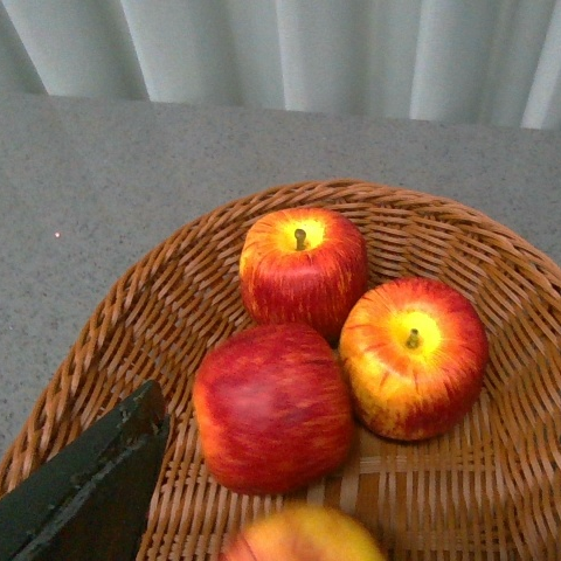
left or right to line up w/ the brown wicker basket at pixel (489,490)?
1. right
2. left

1

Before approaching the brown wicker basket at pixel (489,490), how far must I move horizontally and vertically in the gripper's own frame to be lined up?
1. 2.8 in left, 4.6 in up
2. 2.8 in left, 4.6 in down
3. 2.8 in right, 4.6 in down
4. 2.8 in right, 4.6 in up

3

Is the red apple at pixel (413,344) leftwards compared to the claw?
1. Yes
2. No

2

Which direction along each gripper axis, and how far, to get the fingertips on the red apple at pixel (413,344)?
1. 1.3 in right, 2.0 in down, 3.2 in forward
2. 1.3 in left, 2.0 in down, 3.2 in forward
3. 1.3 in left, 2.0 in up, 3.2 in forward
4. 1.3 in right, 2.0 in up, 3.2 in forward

1

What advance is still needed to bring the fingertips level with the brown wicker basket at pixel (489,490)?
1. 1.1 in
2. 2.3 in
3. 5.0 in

2

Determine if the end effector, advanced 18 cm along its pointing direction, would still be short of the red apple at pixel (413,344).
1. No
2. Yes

1

